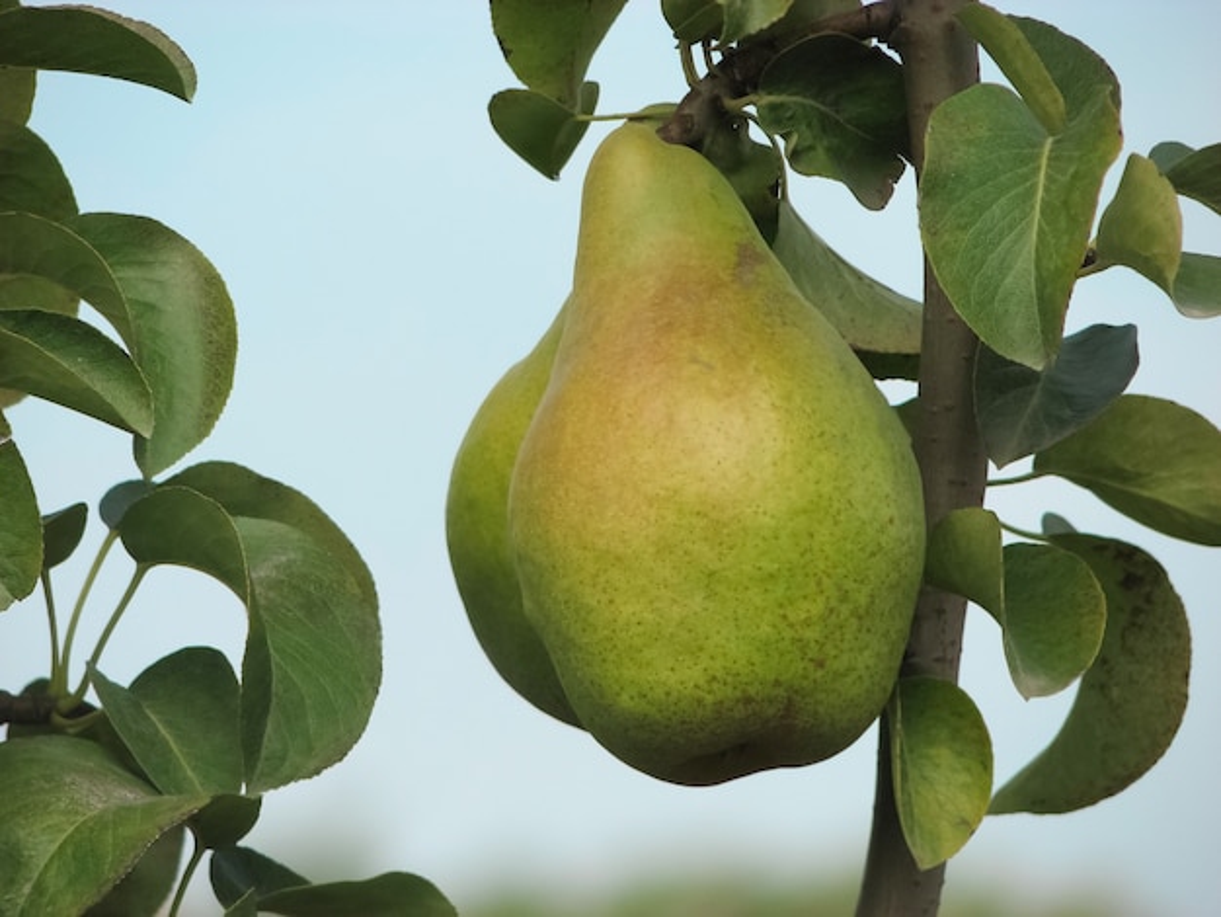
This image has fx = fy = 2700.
Depth reading at the green pear located at column 707, row 492?
39.3 centimetres
Which would the camera see as farther away: the leaf stem located at column 77, row 613 or the green leaf located at column 1017, row 199?
the leaf stem
Answer this for the image: the surface at column 597, row 715 closer to the camera than the surface at column 904, row 346? Write 1 for yes and 0 for no.
1
